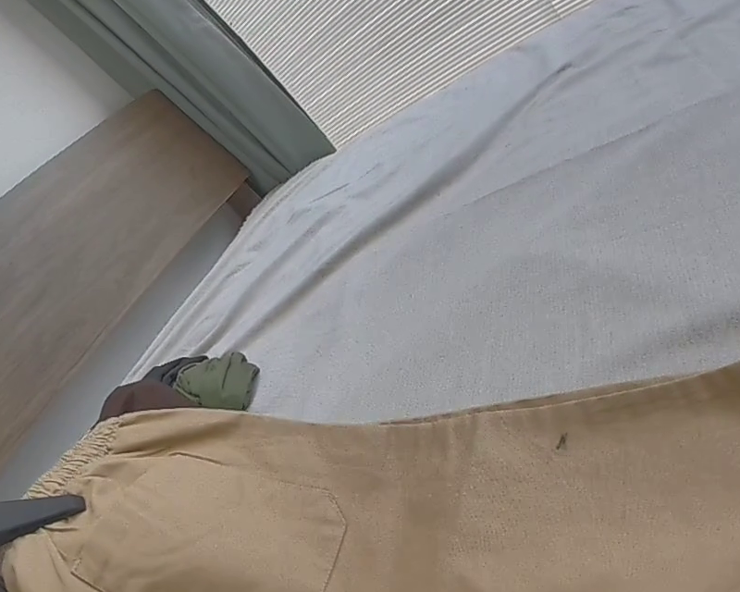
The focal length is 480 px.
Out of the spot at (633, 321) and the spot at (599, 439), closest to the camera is the spot at (599, 439).
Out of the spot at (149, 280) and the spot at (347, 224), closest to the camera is the spot at (347, 224).
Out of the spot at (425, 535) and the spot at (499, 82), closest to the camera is the spot at (425, 535).
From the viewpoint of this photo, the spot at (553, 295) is 33.4 cm away.
